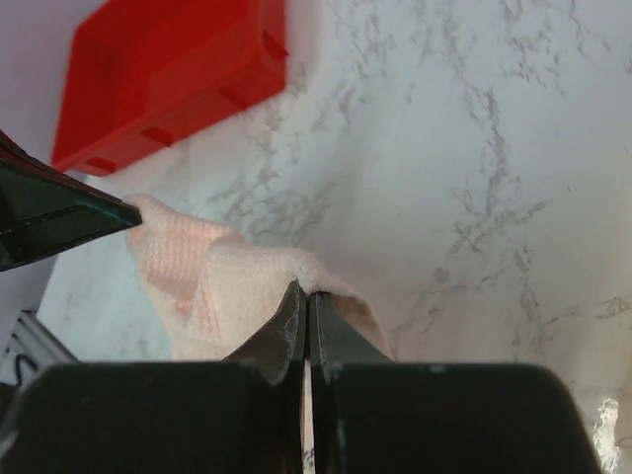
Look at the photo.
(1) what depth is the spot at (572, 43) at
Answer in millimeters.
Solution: 302
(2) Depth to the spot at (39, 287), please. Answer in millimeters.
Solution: 740
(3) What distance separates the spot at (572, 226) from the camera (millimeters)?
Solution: 273
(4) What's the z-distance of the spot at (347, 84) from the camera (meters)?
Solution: 0.418
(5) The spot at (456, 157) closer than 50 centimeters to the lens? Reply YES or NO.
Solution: YES
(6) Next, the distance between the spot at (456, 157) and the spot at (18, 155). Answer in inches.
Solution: 12.8
